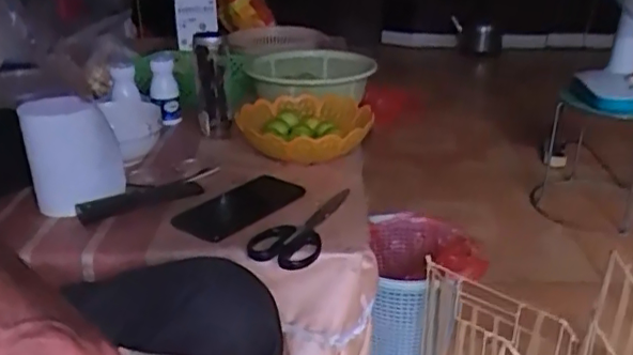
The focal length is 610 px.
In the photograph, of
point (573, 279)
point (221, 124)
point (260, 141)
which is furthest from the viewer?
point (573, 279)

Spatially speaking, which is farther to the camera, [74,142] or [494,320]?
[494,320]

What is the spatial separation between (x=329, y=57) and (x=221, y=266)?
664 mm

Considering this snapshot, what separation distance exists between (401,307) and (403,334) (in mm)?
65

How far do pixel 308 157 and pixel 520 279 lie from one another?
77.8cm

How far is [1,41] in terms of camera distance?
1289 mm

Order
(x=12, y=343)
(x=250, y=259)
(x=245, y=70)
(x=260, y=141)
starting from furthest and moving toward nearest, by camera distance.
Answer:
(x=245, y=70) → (x=260, y=141) → (x=250, y=259) → (x=12, y=343)

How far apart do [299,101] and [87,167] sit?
37.2cm

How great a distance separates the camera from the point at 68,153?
703 mm

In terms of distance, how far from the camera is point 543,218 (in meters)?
1.643

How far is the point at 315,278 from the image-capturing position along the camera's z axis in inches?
25.57

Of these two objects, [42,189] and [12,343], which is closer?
[12,343]

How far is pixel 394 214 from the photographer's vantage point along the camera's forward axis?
3.871 ft

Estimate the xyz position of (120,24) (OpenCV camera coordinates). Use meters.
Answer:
(-0.748, -0.585, 2.337)

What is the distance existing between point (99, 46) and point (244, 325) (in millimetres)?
809

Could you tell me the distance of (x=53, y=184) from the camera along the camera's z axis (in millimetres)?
706

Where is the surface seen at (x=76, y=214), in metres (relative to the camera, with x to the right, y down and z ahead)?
(-0.277, 0.043, 0.707)

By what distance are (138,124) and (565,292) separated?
0.981m

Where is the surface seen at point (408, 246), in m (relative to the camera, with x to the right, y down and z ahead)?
(0.180, 0.134, 1.194)

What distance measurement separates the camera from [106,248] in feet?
2.206

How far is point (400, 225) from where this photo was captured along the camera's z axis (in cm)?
117.6

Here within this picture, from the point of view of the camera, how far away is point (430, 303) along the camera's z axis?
98.2cm
